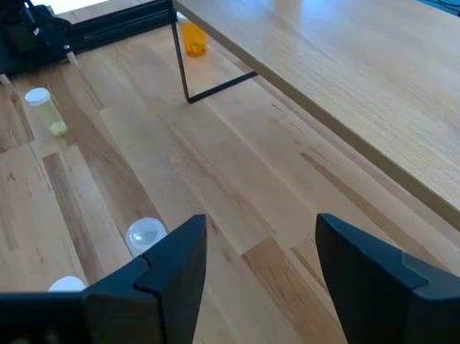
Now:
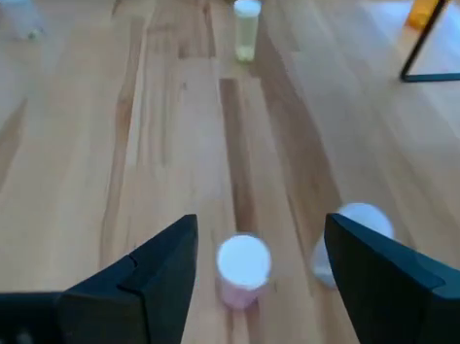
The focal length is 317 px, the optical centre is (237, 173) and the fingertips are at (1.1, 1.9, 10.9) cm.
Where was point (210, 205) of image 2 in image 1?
[59, 264]
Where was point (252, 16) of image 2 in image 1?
[43, 102]
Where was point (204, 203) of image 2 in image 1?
[54, 265]
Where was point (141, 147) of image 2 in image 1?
out of view
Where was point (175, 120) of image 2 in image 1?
[11, 209]
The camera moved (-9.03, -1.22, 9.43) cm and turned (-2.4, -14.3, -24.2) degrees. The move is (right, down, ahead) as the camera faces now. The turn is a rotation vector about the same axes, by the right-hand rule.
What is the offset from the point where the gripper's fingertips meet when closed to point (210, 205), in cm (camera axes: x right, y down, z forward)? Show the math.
Match in image 1: (59, 264)
Lens distortion: small
Corrected for the turn = (59, 264) rotated by (2.4, 14.3, 24.2) degrees = (135, 185)
Disparity in x = 135 - 210 = -75 px
Pixels from centre = 135 - 237 = -102 px
Depth = (focal length × move right - pixels from centre × move ahead) / disparity = (317 × (-9.03) - (-102) × 9.43) / (-75) = (-2862.51 - (-961.86)) / (-75) = -1900.65 / (-75) = 25.3 cm
Right of the camera = (x - centre x) × depth / focal length = (210 - 237) × 25.3 / 317 = -2.2 cm
Down from the camera = (y - centre y) × depth / focal length = (205 - 173) × 25.3 / 317 = 2.6 cm
From the fingertips = (right, down, depth) - fingertips = (-2.2, 2.6, 25.3) - (1.1, 1.9, 10.9) = (-3.3, 0.7, 14.4) cm
Between the fingers? no
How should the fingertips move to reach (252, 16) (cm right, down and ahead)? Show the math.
Match in image 1: (43, 102)
Lens distortion: small
Corrected for the turn = (43, 102) rotated by (2.4, 14.3, 24.2) degrees = (178, 44)
Disparity in x = 178 - 252 = -74 px
Pixels from centre = 178 - 237 = -59 px
Depth = (focal length × move right - pixels from centre × move ahead) / disparity = (317 × (-9.03) - (-59) × 9.43) / (-74) = (-2862.51 - (-556.37)) / (-74) = -2306.14 / (-74) = 31.2 cm
Right of the camera ≈ 1.5 cm
Down from the camera ≈ -15.7 cm
From the fingertips = (right, down, depth) - fingertips = (1.5, -15.7, 31.2) - (1.1, 1.9, 10.9) = (0.4, -17.6, 20.3) cm
Between the fingers? no
